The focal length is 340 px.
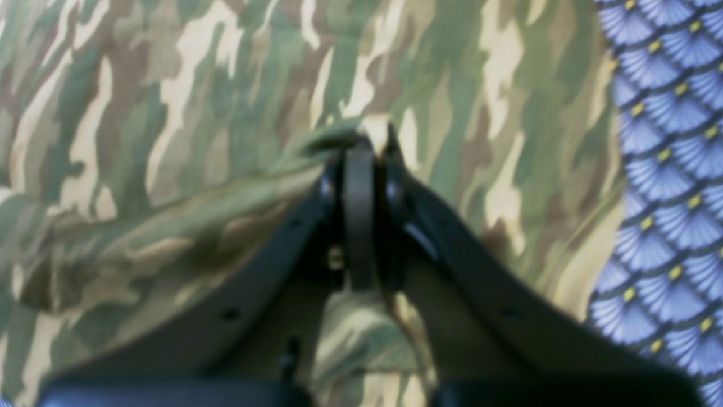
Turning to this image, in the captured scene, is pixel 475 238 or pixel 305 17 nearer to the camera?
pixel 475 238

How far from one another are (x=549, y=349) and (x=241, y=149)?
16.9 cm

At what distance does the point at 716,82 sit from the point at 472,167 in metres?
0.15

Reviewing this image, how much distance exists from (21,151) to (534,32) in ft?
0.94

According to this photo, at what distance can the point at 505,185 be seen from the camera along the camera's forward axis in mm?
175

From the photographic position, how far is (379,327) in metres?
0.17

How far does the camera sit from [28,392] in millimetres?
176

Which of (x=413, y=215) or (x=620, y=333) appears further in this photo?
(x=620, y=333)

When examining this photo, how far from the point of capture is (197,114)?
18.6 cm

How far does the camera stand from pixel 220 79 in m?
0.19

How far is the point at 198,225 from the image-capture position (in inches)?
6.70

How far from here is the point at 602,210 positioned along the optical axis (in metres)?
0.17

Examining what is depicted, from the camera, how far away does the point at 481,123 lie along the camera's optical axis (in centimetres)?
17.8

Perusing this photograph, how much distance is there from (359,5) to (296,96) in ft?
0.20

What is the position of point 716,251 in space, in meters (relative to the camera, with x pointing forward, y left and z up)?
(0.169, -0.187, -0.026)

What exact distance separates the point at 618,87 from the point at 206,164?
228 millimetres

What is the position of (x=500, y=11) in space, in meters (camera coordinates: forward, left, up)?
(0.184, -0.078, 0.107)

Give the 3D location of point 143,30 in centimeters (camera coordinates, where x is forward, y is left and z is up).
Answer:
(19.2, 12.2, 9.7)

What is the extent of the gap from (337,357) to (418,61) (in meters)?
0.16

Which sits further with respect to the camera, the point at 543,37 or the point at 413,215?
the point at 543,37

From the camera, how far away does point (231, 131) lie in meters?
0.18
